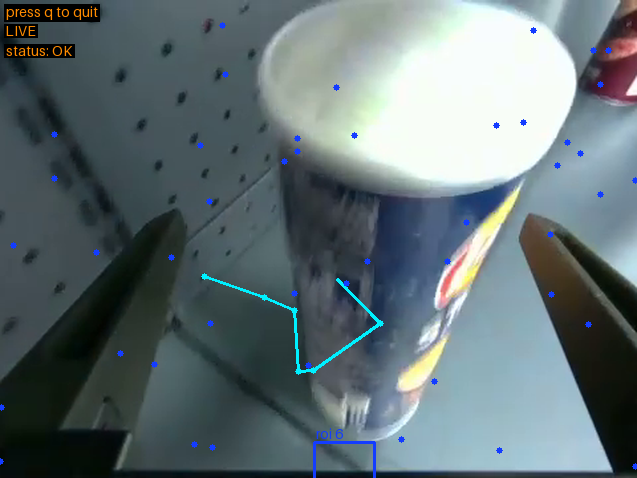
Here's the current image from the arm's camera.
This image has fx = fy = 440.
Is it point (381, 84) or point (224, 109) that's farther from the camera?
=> point (224, 109)
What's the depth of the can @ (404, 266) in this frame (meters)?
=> around 0.112 meters
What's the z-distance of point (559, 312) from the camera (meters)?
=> around 0.106 meters
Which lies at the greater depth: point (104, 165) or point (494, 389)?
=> point (494, 389)
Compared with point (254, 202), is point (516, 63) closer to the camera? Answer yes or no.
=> yes
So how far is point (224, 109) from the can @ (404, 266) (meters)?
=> around 0.185 meters
